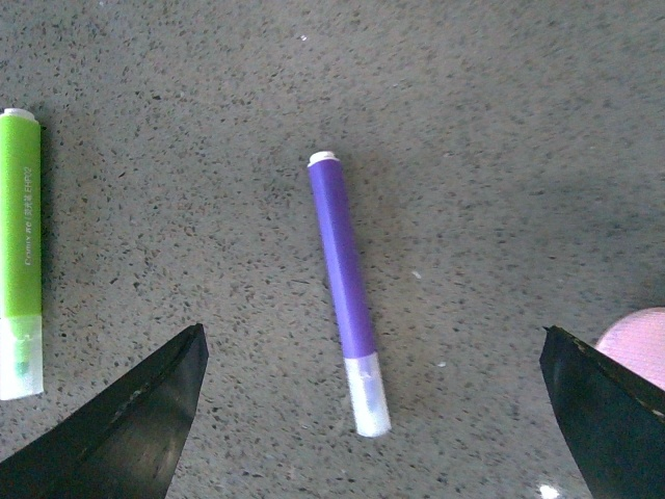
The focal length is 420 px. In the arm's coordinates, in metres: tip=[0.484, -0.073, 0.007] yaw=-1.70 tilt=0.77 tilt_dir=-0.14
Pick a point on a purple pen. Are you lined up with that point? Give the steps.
Purple pen: pixel (346, 283)
Where the gripper would land if lowered vertically: (346, 349)
Error right in the image ≈ -0.001 m
Error up in the image ≈ 0.029 m
Image right, in the arm's axes = (cos(yaw), sin(yaw)) = (cos(-1.70), sin(-1.70)) = (-0.129, -0.992)
Image up, in the arm's axes = (-sin(yaw), cos(yaw)) = (0.992, -0.129)
Move = error right × image right + error up × image up = -0.001 × (-0.129, -0.992) + 0.029 × (0.992, -0.129) = (0.029, -0.003) m
Target = tip + move = (0.484, -0.073) + (0.029, -0.003) = (0.513, -0.076) m
Distance to move = √(0.029² + (-0.003)²) = 0.029 m
Lined up (within 0.02 m)? 0.029 ≥ 0.02, so no
